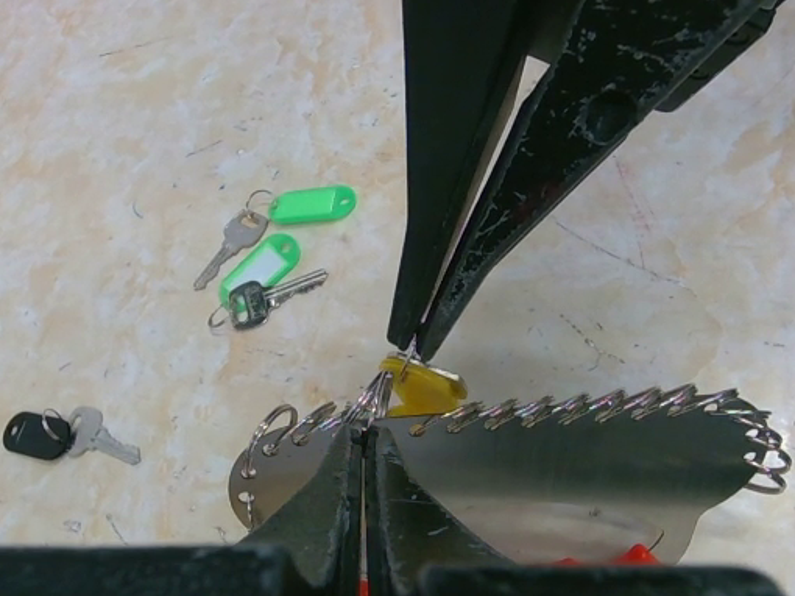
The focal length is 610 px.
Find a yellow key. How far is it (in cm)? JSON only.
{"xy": [426, 389], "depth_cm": 16.3}
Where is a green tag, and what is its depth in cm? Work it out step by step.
Location: (315, 205)
Edge pixels: (271, 210), (356, 200)
Apparent span = sqrt((356 - 271)^2 + (210 - 200)^2) = 86 px
Real span: about 4.6 cm
Distance = focal length * real span / apparent span = 610 * 4.6 / 86 = 32.6 cm
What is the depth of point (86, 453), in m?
0.301
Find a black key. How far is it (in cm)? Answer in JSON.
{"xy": [24, 436], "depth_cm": 31.2}
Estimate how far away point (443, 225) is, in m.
0.124
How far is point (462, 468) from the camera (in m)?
0.163
